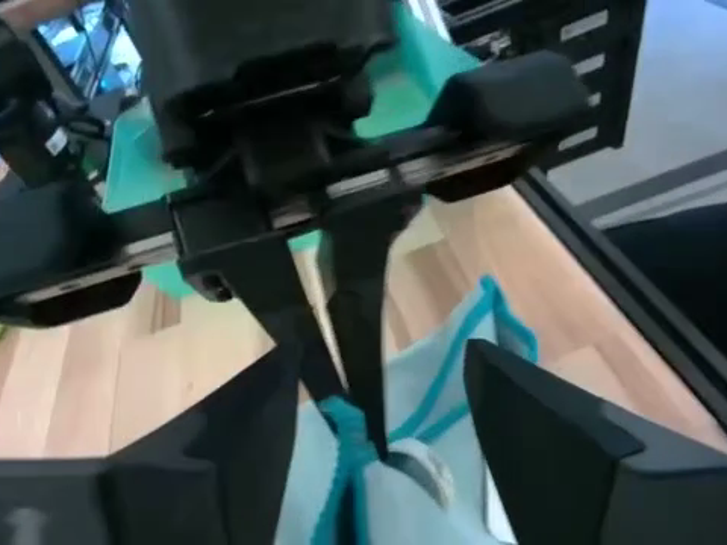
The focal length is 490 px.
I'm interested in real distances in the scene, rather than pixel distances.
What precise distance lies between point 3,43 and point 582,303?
45.6cm

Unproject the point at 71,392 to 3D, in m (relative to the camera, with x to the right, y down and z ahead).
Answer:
(-0.183, 0.076, 0.295)

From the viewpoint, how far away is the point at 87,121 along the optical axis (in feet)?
1.55

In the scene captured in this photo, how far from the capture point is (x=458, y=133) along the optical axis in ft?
0.52

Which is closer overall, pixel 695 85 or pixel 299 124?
pixel 299 124

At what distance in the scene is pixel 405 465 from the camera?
180 millimetres

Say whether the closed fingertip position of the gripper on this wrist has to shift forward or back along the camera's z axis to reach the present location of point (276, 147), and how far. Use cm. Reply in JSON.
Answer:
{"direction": "forward", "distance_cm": 2.5}

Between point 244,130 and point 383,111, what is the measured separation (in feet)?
0.90

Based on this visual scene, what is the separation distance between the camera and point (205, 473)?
2.08 inches

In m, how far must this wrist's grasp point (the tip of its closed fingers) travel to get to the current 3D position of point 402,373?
0.13

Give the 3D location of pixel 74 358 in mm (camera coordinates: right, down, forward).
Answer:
(-194, 57, 315)

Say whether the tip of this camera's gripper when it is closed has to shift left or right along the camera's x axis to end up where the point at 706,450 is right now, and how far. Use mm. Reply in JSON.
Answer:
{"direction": "right", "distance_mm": 39}

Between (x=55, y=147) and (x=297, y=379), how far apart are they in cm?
45.4

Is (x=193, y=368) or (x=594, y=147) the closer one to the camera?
(x=193, y=368)

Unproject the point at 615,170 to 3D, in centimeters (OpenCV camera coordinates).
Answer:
(73.7, -30.0, 148.2)

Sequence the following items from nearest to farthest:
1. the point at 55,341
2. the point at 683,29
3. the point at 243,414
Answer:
the point at 243,414 < the point at 55,341 < the point at 683,29

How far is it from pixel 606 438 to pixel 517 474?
23 mm

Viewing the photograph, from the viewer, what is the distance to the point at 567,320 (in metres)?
0.25

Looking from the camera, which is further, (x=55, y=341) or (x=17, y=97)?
(x=17, y=97)

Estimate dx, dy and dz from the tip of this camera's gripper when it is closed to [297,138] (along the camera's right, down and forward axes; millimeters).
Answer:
(-22, -58, 27)

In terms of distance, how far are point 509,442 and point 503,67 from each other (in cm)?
10.8

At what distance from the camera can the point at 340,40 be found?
0.10m

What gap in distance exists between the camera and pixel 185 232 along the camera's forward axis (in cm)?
12.9

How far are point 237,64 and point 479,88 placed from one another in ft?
0.23

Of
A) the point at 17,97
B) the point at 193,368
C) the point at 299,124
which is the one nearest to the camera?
the point at 299,124

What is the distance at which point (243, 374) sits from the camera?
8.5cm

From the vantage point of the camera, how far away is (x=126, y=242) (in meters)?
0.14
